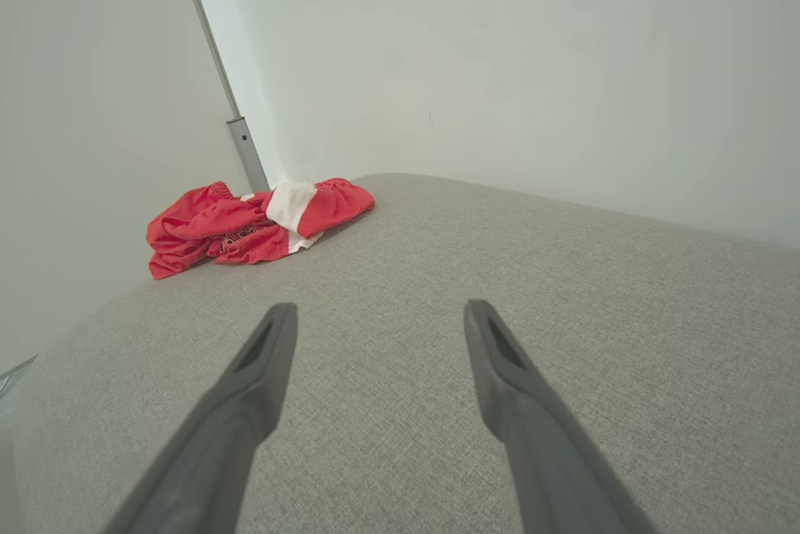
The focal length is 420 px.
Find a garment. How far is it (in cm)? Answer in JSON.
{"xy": [252, 228], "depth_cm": 40.8}
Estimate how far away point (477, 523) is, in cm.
16.3
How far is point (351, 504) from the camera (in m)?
0.183
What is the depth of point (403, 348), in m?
0.250
